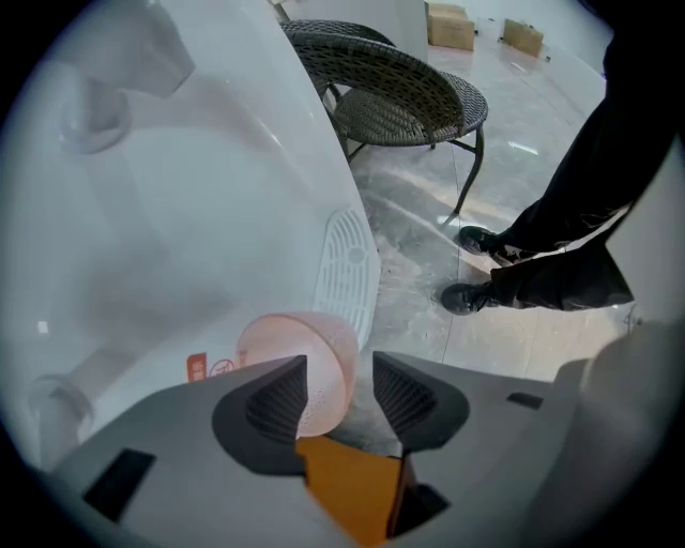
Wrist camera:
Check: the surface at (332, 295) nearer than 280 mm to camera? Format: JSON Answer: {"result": true}
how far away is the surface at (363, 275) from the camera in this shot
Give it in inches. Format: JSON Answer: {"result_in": 7.3}
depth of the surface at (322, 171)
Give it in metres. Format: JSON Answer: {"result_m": 0.132}
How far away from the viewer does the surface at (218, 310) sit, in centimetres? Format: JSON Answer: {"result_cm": 7.7}
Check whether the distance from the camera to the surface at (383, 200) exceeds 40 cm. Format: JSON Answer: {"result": true}
